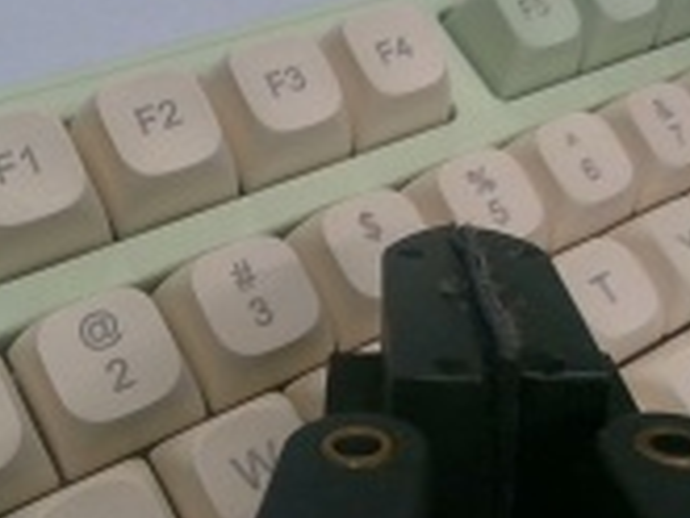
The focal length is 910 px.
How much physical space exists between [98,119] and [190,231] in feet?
0.060

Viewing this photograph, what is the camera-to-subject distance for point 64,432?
0.099m

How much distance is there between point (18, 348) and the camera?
104mm

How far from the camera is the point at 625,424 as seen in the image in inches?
2.88

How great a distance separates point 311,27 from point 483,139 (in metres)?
0.031

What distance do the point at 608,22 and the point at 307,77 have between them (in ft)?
0.185

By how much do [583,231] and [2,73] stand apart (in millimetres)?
107

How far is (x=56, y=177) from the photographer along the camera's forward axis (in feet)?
0.362

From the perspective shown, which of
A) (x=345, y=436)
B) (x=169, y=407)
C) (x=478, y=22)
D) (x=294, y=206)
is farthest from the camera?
(x=478, y=22)

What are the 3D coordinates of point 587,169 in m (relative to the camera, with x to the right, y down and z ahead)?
(0.036, -0.013, 0.134)

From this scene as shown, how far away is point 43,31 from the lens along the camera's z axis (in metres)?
0.174

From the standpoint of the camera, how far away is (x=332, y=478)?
68mm

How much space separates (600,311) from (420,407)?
0.056 m

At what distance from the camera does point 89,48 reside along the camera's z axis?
0.571 ft

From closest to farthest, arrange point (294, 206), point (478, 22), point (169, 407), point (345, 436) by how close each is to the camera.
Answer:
point (345, 436) → point (169, 407) → point (294, 206) → point (478, 22)

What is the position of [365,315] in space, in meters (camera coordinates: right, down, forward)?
(0.003, 0.007, 0.115)

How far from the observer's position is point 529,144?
5.29 inches

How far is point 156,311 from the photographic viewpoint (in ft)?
0.346

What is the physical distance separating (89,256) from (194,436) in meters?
0.028

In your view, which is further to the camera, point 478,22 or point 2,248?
point 478,22

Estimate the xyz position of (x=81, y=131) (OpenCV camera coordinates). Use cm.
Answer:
(-3.4, -1.6, 11.8)

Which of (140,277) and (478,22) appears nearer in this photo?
(140,277)

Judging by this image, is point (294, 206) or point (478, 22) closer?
point (294, 206)
